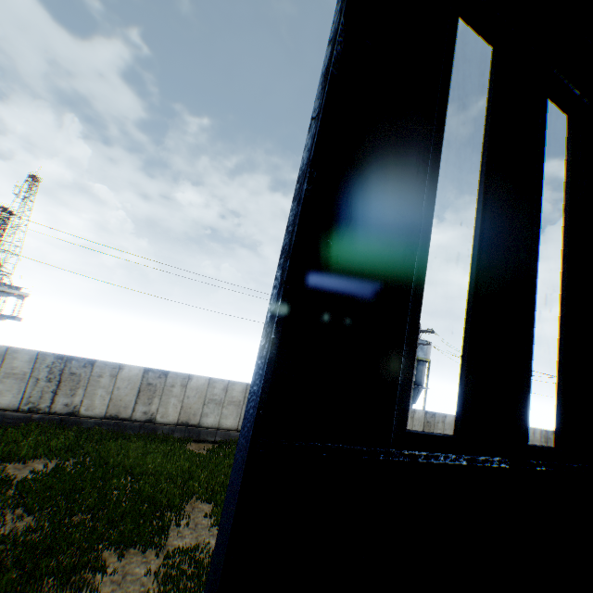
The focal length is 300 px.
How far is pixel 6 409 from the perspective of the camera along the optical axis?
14227mm

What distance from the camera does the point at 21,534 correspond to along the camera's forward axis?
26.0ft

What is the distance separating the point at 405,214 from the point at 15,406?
64.8 feet

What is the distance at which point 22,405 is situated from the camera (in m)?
14.5

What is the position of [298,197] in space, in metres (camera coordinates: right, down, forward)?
(0.02, -0.68, 2.04)

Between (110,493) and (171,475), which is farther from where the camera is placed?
(171,475)

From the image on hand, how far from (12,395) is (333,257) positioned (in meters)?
19.3

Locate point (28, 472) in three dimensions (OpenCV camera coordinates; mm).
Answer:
(-10051, 6579, 11109)

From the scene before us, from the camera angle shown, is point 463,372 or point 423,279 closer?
point 423,279

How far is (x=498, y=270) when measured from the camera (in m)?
2.87

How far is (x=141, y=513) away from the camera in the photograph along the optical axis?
32.2ft

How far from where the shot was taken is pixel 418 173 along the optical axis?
2518 millimetres

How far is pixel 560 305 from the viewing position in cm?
342

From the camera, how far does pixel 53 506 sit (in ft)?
30.7

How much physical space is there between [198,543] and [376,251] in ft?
35.9

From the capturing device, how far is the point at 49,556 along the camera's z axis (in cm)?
697

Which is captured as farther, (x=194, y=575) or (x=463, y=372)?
(x=194, y=575)

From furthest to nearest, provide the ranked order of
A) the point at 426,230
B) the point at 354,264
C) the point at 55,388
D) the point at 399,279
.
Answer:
1. the point at 55,388
2. the point at 426,230
3. the point at 399,279
4. the point at 354,264

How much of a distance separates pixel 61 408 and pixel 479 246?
764 inches

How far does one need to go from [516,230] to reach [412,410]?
25034 millimetres

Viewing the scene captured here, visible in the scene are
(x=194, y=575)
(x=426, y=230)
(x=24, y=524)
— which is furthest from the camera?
(x=24, y=524)

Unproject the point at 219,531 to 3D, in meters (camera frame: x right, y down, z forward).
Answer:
(-0.45, 1.38, 1.74)

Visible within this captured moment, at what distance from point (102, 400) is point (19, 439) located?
3457 millimetres
